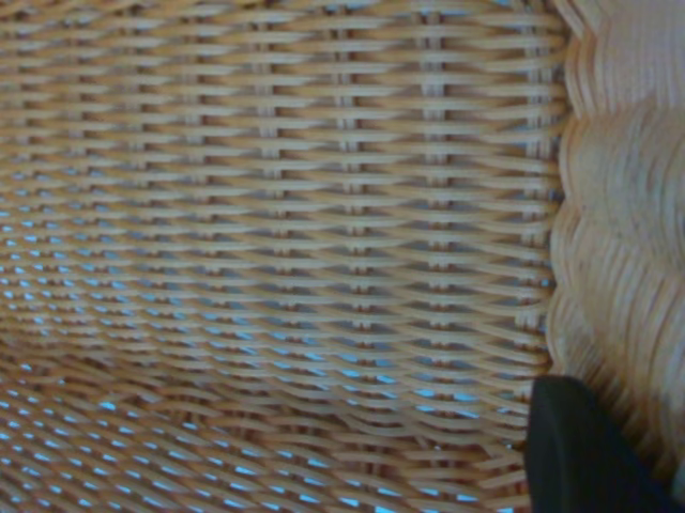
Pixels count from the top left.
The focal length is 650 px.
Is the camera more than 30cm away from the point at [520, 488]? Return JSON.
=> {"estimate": false}
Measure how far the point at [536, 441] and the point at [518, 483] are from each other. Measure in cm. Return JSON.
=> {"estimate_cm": 4.9}
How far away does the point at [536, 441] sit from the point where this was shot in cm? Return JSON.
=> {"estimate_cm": 11.8}
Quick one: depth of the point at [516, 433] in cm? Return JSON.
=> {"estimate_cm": 17.3}
